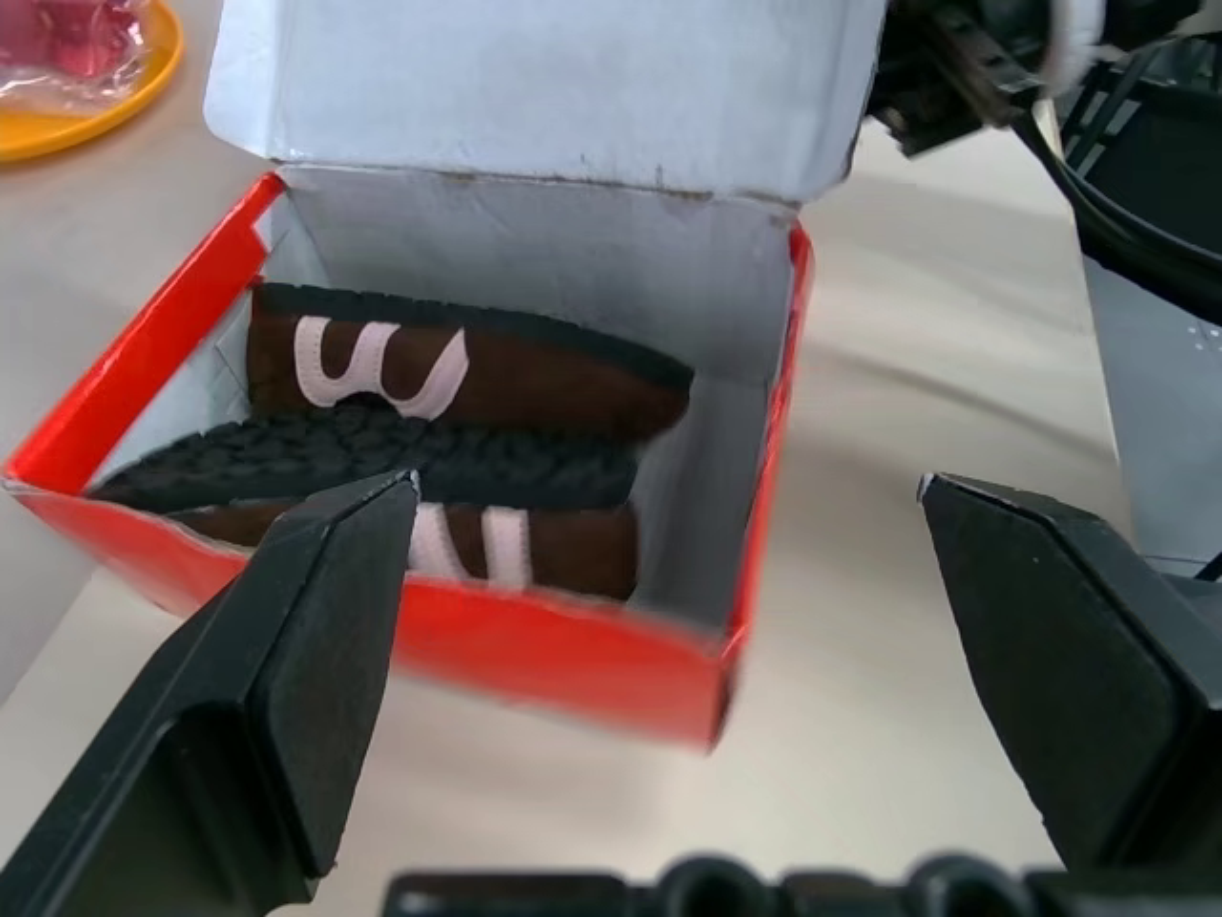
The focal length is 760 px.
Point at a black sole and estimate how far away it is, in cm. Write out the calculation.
Location: (287, 457)
Edge pixels: (140, 460), (632, 456)
Span in the image = √((632 - 140)² + (460 - 456)²) = 492 px
Real span ≈ 14.4 cm
Depth = focal length × real span / span in the image = 760 × 14.4 / 492 = 22.2 cm
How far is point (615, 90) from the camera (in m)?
0.234
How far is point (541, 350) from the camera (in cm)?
23.5
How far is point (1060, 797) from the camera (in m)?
0.073
